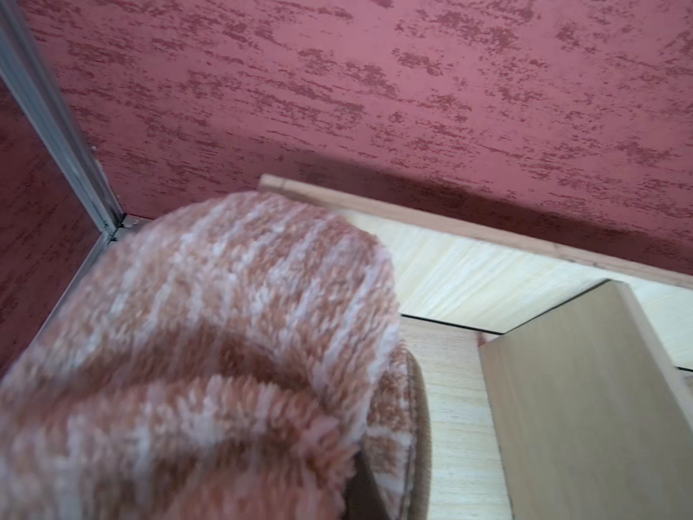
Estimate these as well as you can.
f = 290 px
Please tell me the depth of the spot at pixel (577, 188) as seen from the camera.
approximately 0.439 m
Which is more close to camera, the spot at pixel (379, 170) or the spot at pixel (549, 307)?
the spot at pixel (549, 307)
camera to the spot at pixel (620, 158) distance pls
approximately 0.398 m
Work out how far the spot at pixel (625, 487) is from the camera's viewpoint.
approximately 0.141 m
